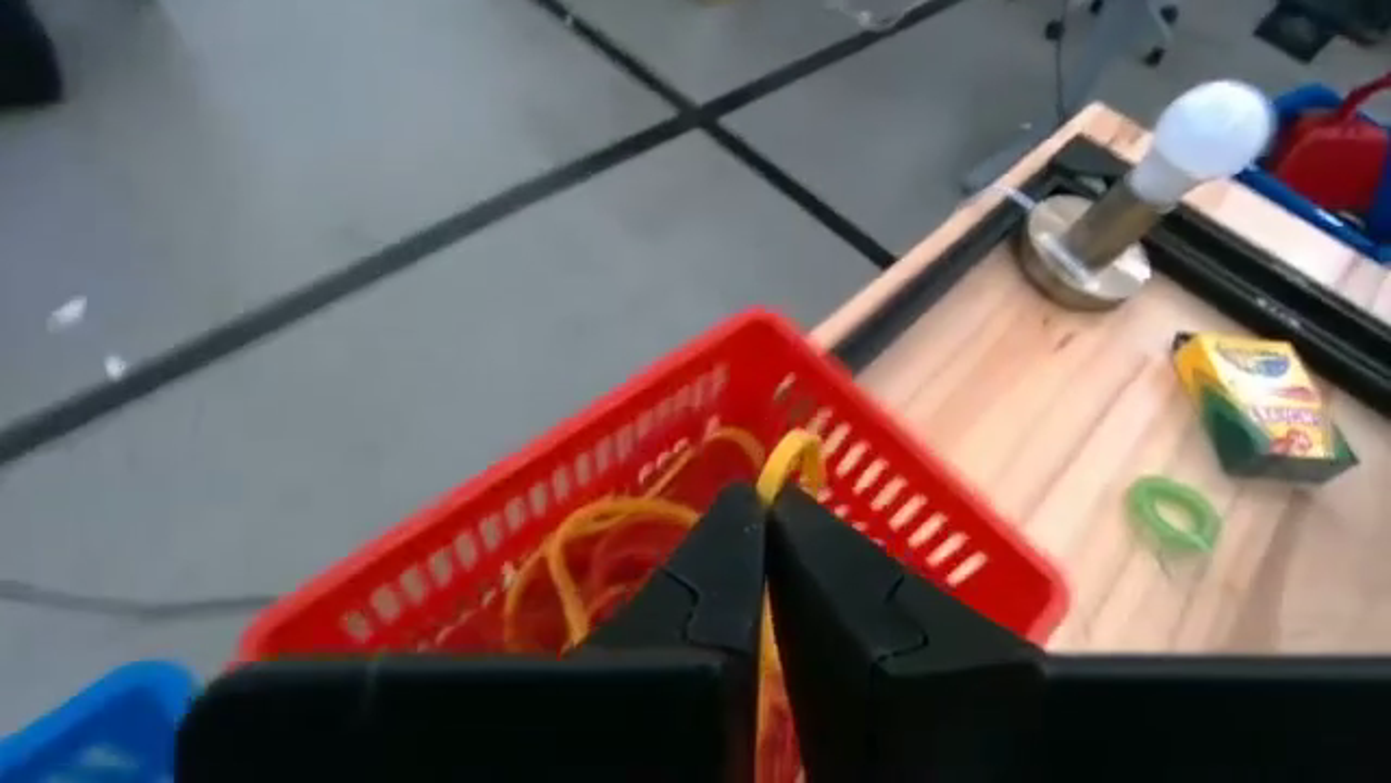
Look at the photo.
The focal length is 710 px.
(1) Let me know whether the yellow crayon box exceeds 10 centimetres in width.
Solution: no
(2) Between the red basket seen at (746, 379) and the yellow crayon box, what's closest to the camera?
Solution: the red basket
(3) Find the real distance, not the image one, between the red basket seen at (746, 379) and the blue basket seen at (1316, 96). No need to be exact. Write numbers in words.
Solution: two hundred twenty-two centimetres
